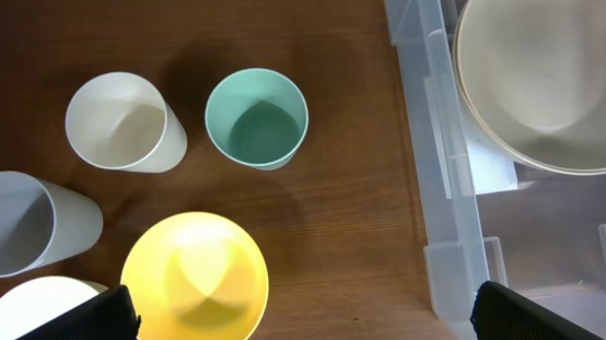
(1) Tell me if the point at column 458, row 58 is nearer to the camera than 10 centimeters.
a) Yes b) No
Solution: b
